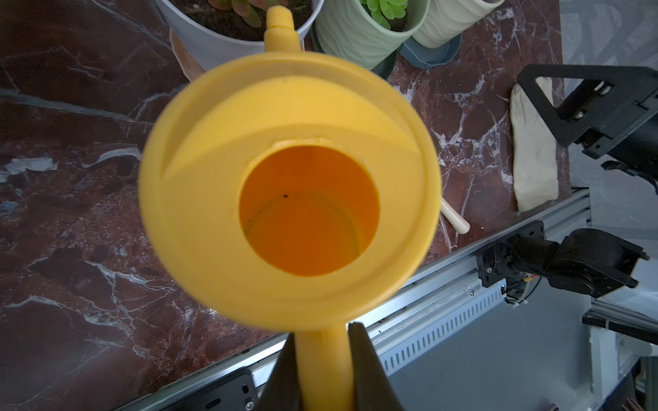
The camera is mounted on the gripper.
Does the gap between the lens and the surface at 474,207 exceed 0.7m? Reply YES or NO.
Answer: NO
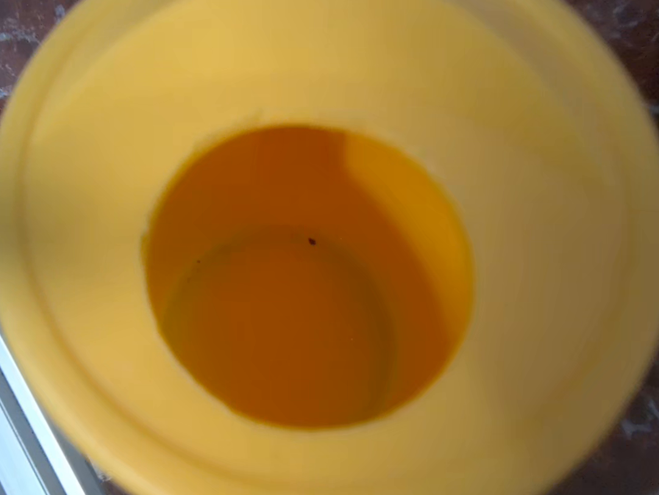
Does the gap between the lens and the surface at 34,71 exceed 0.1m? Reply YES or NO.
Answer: NO
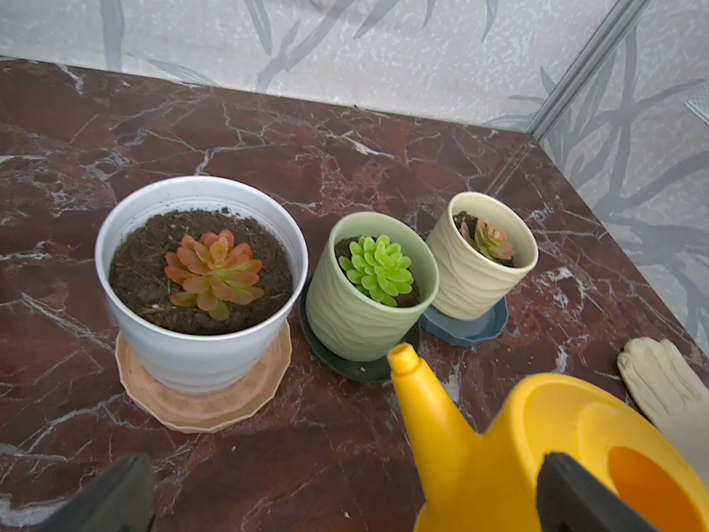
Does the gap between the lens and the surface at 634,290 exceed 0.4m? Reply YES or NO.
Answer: YES
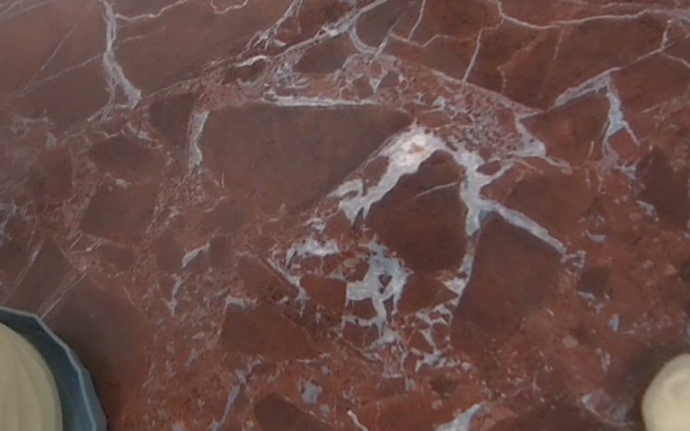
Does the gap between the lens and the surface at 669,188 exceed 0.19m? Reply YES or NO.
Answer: YES
